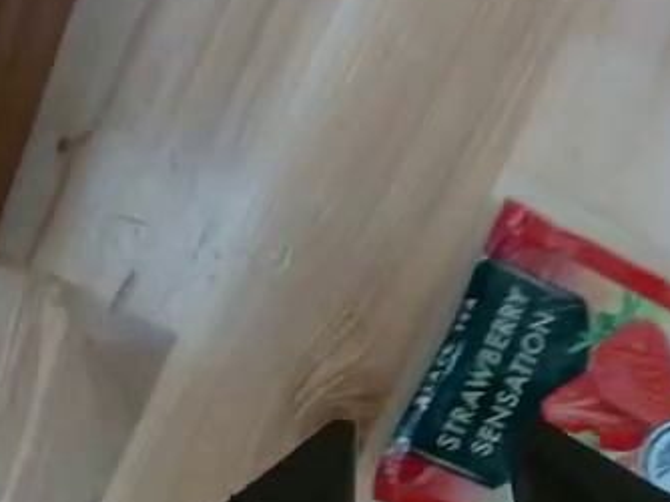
- Looking down from my wrist, is the strawberry tea sachet off to my left?
- No.
- how much up/down does the arm need to go, in the gripper's own frame, to face the strawberry tea sachet straight on
Report lengths in millimetres.
- Up 9 mm.
- Distance from the jaw tips to the strawberry tea sachet along the approach axis? Report lengths in millimetres.
- 28 mm.
